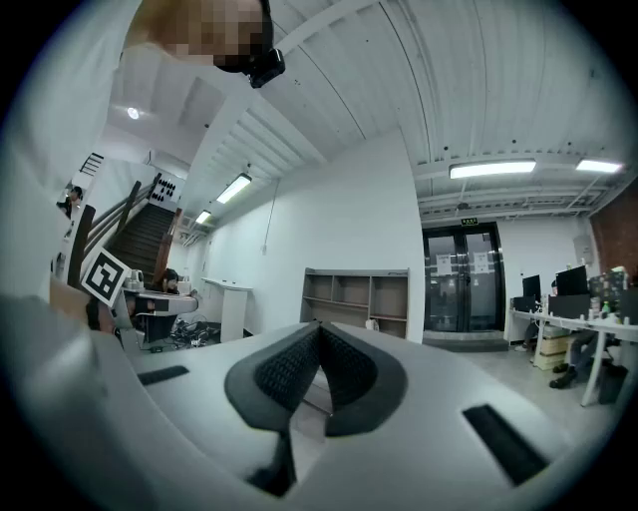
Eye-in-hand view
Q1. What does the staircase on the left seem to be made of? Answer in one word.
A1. Wood

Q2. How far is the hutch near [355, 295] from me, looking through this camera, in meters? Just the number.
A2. 1.20

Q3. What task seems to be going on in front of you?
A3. No clear task is under way; the gripper is empty and a person is close beside it in an office-like room.

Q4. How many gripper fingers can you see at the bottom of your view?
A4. There are two gripper fingers.

